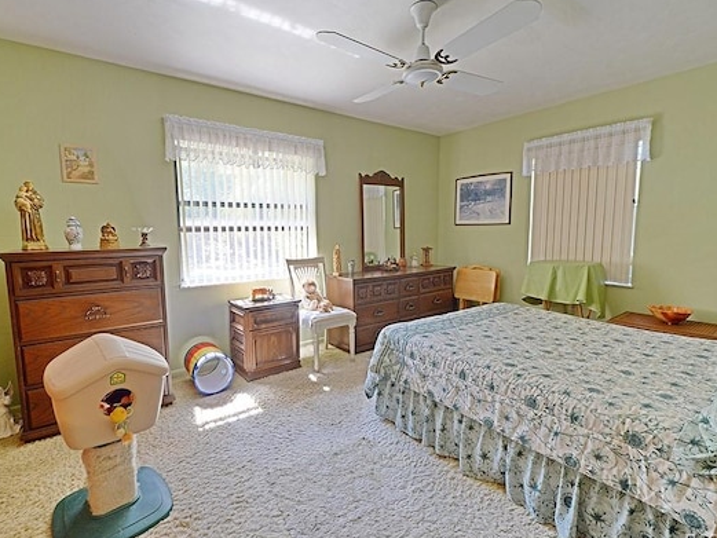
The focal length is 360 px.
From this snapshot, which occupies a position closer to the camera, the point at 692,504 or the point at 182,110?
the point at 692,504

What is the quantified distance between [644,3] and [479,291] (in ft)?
9.77

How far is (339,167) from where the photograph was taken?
4131mm

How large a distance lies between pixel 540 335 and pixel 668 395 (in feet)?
2.84

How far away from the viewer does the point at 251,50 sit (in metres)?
2.57

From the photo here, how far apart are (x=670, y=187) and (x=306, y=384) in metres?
3.62

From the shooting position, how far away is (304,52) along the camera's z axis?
2633 millimetres

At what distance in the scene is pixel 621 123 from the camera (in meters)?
3.43

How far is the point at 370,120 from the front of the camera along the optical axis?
170 inches

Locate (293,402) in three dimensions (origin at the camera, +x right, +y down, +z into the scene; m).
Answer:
(-0.51, 1.04, 2.80)

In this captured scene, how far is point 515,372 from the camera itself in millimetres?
1851

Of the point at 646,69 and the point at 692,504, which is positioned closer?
the point at 692,504

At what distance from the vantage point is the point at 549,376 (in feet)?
5.88

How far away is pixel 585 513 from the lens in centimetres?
157

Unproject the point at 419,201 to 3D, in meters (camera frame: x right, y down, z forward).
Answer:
(0.82, -0.93, 4.95)

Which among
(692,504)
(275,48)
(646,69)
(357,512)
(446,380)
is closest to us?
(692,504)

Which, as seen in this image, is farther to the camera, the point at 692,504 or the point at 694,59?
the point at 694,59

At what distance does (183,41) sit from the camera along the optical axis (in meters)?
2.43

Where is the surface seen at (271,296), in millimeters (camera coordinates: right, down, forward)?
(-831, 262, 3401)

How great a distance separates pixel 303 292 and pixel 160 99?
7.06ft

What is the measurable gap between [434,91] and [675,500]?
3.31 m

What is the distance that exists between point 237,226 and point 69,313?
1530 mm

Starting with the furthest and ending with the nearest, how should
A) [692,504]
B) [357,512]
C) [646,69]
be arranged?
[646,69], [357,512], [692,504]
